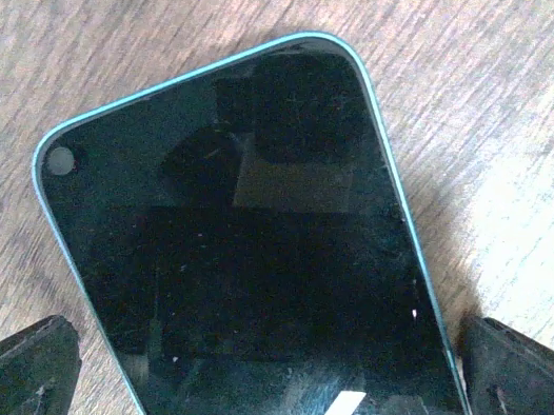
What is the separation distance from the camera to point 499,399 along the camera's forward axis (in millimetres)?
84

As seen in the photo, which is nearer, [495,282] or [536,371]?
[536,371]

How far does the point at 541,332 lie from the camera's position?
0.098 metres

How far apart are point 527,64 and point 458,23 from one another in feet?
0.053

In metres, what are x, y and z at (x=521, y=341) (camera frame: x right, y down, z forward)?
(0.047, 0.026, 0.081)

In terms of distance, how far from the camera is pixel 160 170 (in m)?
0.082

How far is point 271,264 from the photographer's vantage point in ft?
0.285

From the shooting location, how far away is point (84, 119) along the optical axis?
0.080 metres

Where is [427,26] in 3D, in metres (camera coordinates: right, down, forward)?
(0.030, -0.036, 0.081)

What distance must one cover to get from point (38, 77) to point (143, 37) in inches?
0.98

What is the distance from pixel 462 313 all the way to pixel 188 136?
0.074 metres

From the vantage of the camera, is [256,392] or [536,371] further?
[256,392]

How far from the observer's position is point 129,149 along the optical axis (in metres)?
0.081

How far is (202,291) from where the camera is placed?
0.089 metres

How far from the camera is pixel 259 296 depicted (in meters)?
0.089

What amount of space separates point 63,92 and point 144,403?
74 mm
